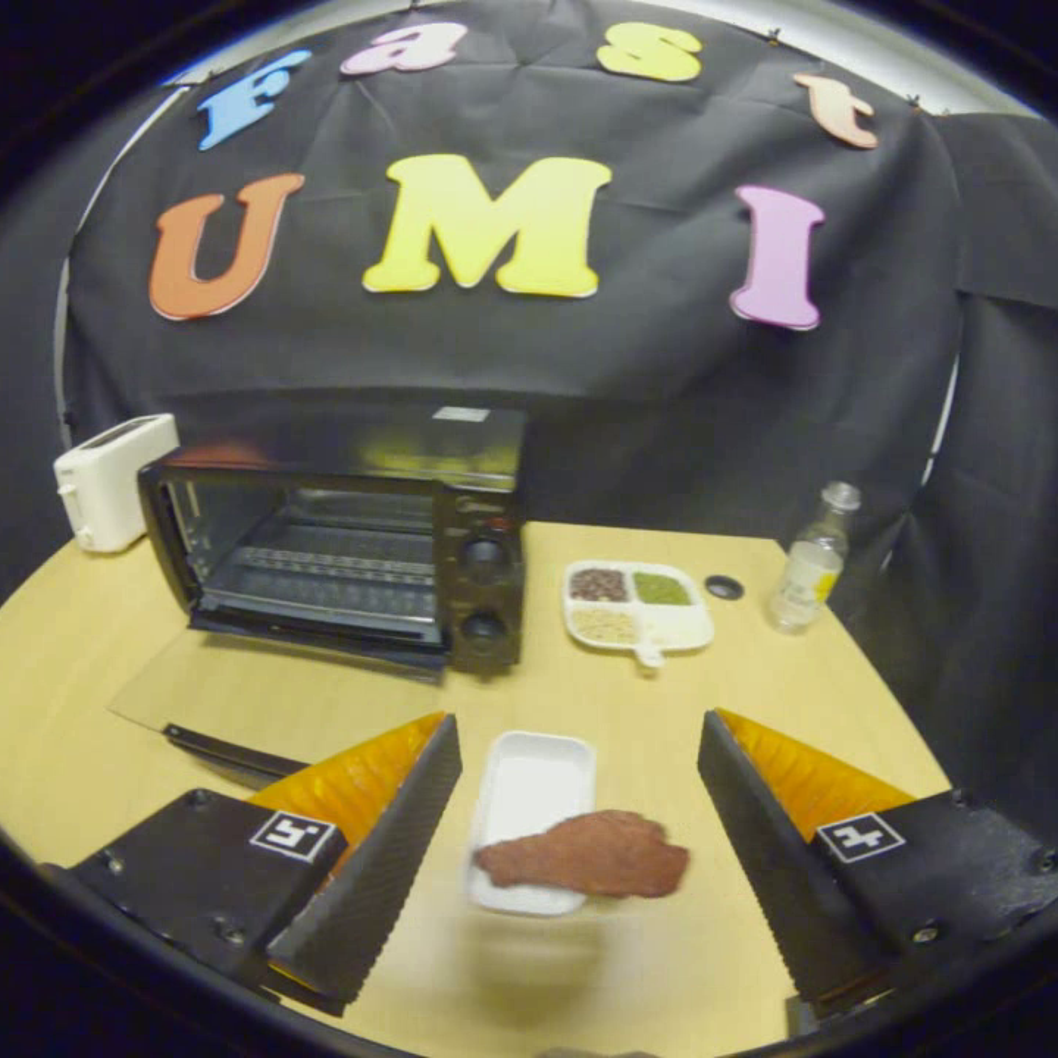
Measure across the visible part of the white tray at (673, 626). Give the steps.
True size ≈ 16.5 cm
Edges: (563, 611), (710, 617)
Size in the image = √((710 − 563)² + (617 − 611)²) = 147 px
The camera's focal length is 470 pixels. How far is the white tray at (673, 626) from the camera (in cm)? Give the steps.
Depth = focal length × true size ÷ size in the image = 470 × 16.5 ÷ 147 = 52.8 cm
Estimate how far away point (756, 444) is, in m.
0.757
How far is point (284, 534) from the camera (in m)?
0.480
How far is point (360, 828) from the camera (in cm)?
7.3
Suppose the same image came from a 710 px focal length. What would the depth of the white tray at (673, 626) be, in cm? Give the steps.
Depth = focal length × true size ÷ size in the image = 710 × 16.5 ÷ 147 = 79.7 cm
